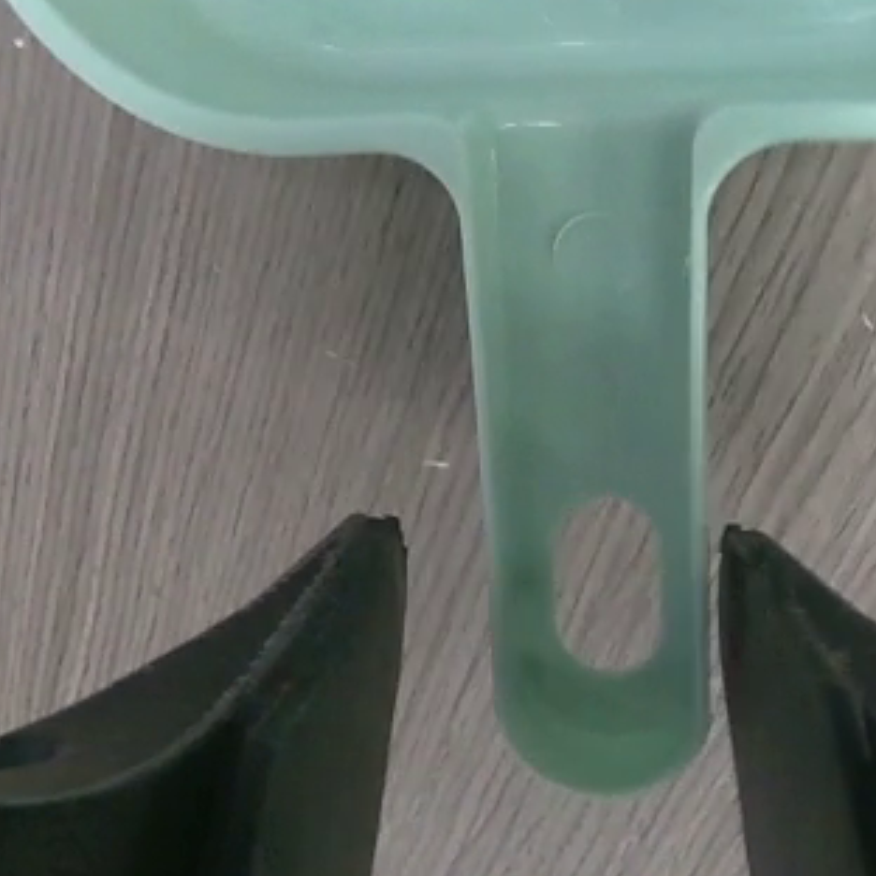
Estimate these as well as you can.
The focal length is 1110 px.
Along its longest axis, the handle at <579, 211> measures 0.08 m.
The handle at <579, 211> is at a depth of 0.12 m.
